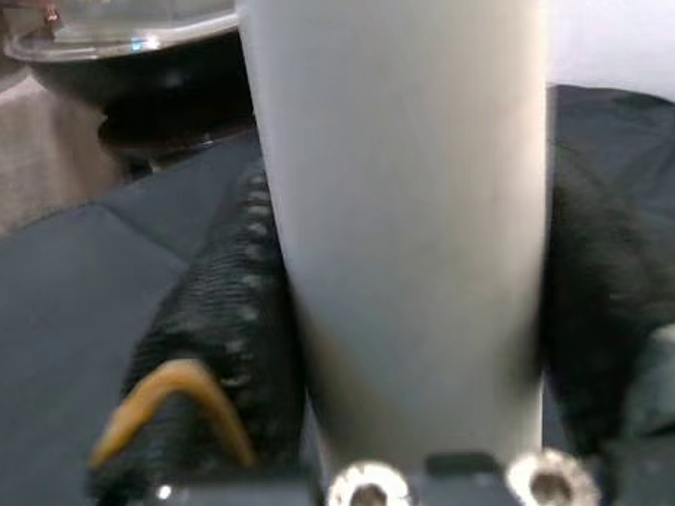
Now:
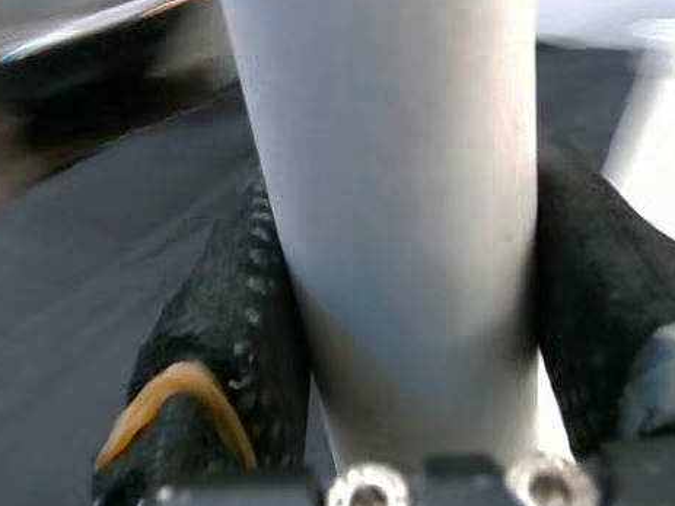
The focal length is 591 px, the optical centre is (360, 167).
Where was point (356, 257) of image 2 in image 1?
moved
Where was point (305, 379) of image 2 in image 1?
on the gripper
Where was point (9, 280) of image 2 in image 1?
[80, 335]
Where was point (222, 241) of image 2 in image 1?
on the gripper
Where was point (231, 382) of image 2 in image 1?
on the gripper
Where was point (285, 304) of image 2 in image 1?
on the gripper
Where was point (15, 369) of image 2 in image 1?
[72, 429]
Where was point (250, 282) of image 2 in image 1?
on the gripper
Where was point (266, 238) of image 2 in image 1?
on the gripper
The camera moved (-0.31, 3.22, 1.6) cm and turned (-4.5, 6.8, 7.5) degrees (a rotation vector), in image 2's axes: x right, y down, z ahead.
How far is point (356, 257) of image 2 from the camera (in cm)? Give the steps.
In image 1: it moved, so can't triangulate
Depth ≈ 6.5 cm
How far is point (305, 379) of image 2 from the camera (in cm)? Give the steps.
In image 1: it moves with the camera, so can't triangulate
Depth ≈ 7.6 cm
